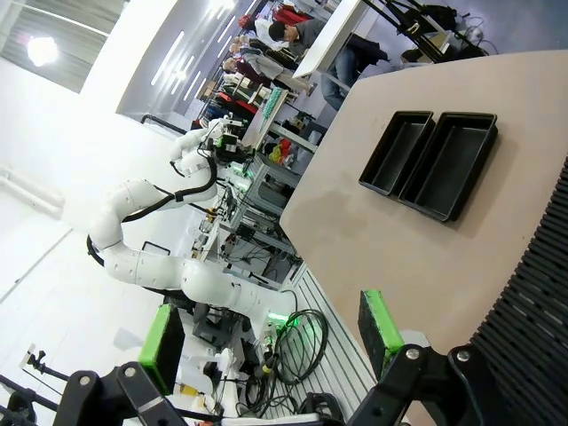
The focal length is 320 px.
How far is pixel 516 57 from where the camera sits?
41.0cm

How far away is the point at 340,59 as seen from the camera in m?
2.66

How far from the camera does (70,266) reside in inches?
135.80

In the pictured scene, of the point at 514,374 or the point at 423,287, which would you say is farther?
the point at 423,287

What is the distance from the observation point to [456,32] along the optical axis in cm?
164.2

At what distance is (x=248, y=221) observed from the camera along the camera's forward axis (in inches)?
117.40

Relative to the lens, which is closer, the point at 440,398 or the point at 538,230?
the point at 440,398

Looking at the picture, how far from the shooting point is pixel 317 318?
3.024ft

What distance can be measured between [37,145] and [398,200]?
204.77 inches

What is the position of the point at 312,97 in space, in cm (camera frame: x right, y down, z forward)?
(47.6, -222.4, 547.7)

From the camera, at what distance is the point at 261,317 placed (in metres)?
1.03

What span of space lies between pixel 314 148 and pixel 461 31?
5.446ft

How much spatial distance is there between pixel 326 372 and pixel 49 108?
501.0 cm

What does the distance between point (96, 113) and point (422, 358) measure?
491.5 centimetres

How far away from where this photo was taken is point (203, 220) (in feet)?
9.46

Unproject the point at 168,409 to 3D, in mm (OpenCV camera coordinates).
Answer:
(-33, 53, 75)

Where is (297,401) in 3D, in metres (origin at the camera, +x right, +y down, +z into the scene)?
(0.032, 0.518, 0.816)

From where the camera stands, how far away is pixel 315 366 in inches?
32.72

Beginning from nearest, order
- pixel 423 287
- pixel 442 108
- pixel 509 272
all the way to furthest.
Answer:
pixel 509 272, pixel 423 287, pixel 442 108

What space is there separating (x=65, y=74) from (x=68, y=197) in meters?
1.88

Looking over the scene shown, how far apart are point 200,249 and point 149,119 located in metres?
2.89

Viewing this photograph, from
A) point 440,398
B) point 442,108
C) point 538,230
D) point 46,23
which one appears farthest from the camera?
point 46,23
